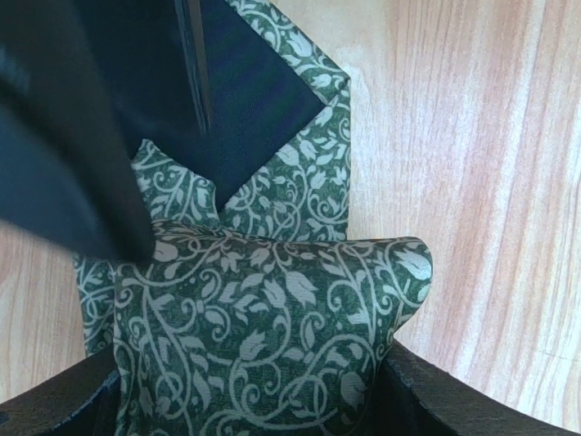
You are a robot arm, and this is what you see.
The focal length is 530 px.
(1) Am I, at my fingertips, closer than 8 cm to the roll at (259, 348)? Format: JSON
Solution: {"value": true}
